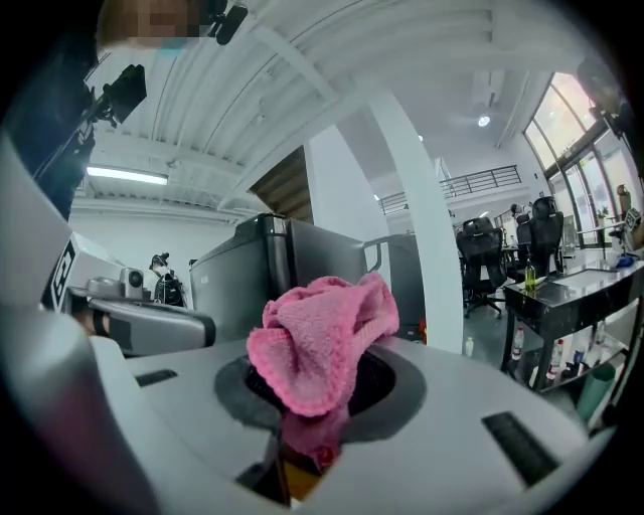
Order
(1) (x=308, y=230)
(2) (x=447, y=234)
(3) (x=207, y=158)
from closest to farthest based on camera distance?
(1) (x=308, y=230) < (2) (x=447, y=234) < (3) (x=207, y=158)

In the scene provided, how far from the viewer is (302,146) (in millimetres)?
1785

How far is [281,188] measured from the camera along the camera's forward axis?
100.00 inches

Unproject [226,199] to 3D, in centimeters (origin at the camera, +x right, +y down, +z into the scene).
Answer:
(-175.7, -102.6, 251.3)

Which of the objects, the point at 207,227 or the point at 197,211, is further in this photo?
the point at 207,227

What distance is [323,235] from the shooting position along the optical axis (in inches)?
11.07

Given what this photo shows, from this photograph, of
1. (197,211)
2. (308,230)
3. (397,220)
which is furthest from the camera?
(397,220)

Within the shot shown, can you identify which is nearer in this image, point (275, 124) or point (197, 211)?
point (275, 124)

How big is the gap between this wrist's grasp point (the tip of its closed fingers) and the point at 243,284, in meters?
0.136

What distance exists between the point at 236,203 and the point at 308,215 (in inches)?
61.41

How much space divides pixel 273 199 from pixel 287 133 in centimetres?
144.0

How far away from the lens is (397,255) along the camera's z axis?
4.167ft

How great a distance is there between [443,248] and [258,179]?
99.34 inches

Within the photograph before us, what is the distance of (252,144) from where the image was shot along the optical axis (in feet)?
5.687

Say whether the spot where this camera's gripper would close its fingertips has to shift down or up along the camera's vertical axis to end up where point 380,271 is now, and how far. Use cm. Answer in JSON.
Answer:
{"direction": "down", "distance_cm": 10.8}

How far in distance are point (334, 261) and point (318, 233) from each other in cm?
6.9

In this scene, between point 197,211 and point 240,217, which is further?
point 240,217

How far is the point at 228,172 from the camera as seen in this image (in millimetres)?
1924

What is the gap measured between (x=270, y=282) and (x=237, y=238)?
9.2 cm

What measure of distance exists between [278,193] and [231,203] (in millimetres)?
1090

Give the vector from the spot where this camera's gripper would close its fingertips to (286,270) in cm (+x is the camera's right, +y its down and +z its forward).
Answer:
(-3.6, -3.3, 8.2)

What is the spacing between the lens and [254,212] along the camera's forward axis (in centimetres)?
323.0

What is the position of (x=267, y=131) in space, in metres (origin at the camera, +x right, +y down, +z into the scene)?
(-0.683, -1.579, 1.582)

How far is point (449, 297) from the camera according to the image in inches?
26.67

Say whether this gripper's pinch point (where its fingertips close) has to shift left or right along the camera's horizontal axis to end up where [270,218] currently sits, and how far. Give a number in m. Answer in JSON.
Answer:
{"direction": "left", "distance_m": 0.057}

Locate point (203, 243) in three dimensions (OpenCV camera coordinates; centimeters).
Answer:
(-255.5, -22.4, 285.8)

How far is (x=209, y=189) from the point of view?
93.71 inches
